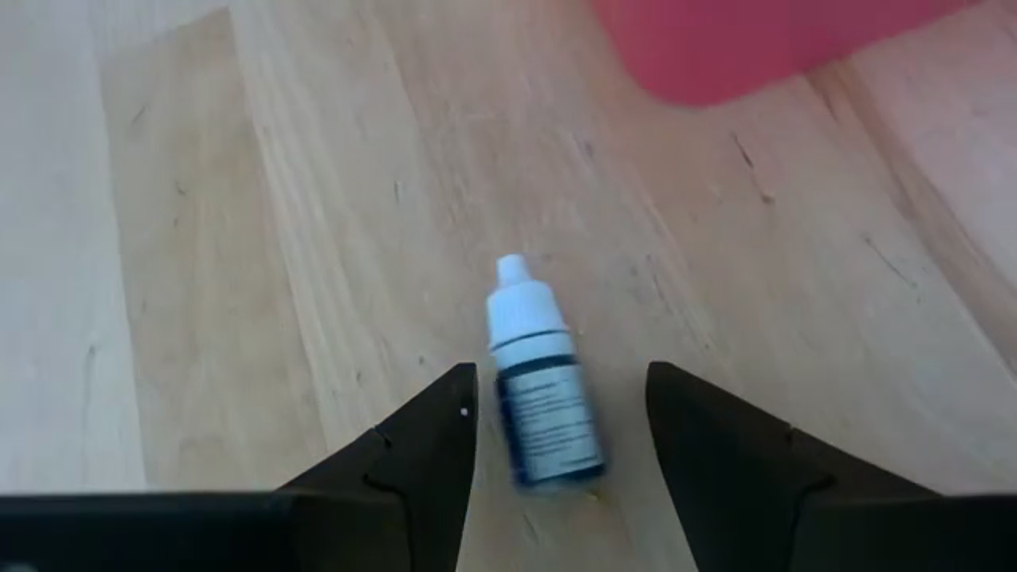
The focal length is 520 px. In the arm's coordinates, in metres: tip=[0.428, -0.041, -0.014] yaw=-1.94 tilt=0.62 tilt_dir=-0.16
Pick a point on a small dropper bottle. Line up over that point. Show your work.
Small dropper bottle: at (537, 396)
Where the gripper would land: (560, 381)
Offset right in the picture ≈ -0.003 m
Offset up in the picture ≈ -0.004 m
Picture right, in the arm's axes = (cos(yaw), sin(yaw)) = (cos(-1.94), sin(-1.94)) = (-0.361, -0.933)
Picture up, in the arm's axes = (-sin(yaw), cos(yaw)) = (0.933, -0.361)
Move = offset right × picture right + offset up × picture up = -0.003 × (-0.361, -0.933) + (-0.004) × (0.933, -0.361) = (-0.003, 0.004) m
Goal = tip + move = (0.428, -0.041) + (-0.003, 0.004) = (0.425, -0.037) m
Length of the move = √((-0.003)² + 0.004²) = 0.005 m
Lined up before moving (within 0.02 m)? 0.005 < 0.02, so yes
